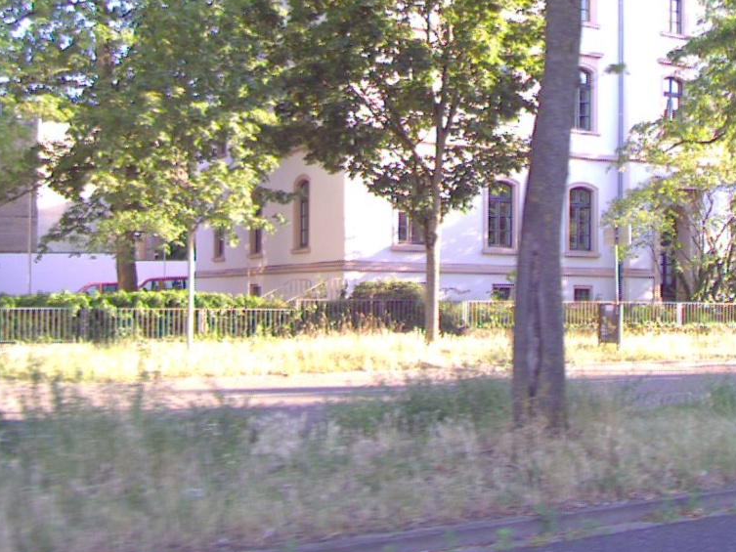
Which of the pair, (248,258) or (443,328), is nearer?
(443,328)

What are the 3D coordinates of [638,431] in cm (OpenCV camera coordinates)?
(213, 117, 755)

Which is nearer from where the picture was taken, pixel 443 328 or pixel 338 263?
pixel 443 328

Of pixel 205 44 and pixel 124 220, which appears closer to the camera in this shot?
pixel 205 44

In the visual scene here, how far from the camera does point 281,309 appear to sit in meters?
25.2

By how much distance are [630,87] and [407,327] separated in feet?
55.5

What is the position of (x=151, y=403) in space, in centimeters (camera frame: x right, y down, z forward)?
(-130, 74, 580)

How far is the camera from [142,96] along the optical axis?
648 inches

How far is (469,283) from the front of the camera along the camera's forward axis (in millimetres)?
32029

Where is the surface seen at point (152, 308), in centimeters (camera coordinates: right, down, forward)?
(-533, 77, 2391)

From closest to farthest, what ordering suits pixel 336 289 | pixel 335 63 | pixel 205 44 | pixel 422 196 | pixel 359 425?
pixel 359 425 → pixel 205 44 → pixel 335 63 → pixel 422 196 → pixel 336 289

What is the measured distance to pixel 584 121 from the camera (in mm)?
34611

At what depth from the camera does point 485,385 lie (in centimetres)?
827

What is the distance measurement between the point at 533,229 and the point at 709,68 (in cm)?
1869

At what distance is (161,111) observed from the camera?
17433 mm

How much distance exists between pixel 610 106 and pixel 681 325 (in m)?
12.1

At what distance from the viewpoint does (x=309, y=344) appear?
19353 millimetres

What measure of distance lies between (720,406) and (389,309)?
1742 centimetres

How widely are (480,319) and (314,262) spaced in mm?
6671

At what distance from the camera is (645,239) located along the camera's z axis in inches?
1381

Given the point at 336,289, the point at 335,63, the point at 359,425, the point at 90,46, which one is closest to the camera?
the point at 359,425

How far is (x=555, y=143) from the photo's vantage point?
7.01 m

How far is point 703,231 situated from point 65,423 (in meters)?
28.5
